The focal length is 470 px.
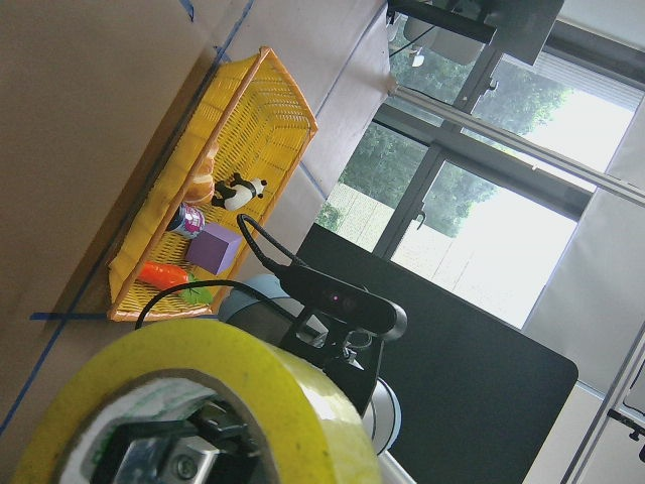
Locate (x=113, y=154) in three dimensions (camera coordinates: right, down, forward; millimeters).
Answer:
(-242, -104, 541)

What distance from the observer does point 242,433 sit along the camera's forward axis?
0.199 meters

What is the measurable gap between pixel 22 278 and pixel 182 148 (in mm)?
244

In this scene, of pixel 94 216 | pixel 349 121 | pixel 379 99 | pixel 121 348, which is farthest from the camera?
pixel 379 99

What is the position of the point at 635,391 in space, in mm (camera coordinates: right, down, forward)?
(819, 385, 1222)

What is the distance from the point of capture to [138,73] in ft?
1.686

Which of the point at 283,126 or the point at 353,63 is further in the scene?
the point at 353,63

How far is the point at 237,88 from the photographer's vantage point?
0.600 meters

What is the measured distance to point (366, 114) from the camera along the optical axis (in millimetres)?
1373

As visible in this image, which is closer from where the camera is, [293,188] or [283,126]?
[283,126]

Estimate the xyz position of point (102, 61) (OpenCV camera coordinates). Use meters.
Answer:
(-0.218, -0.182, 0.463)

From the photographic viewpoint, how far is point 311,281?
33.2cm

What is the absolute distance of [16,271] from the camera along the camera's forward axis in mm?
497

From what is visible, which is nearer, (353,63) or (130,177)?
(130,177)

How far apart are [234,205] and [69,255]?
28.0cm

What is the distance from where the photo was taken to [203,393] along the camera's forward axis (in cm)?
20.8

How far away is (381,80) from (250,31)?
0.747 m

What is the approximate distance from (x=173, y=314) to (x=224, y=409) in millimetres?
564

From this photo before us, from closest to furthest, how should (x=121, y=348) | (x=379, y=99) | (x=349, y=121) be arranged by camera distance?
(x=121, y=348) < (x=349, y=121) < (x=379, y=99)

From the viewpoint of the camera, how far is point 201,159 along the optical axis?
0.586 metres

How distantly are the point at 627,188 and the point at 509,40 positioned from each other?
503 millimetres

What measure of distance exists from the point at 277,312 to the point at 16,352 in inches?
13.68

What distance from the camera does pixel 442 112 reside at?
1.400 meters
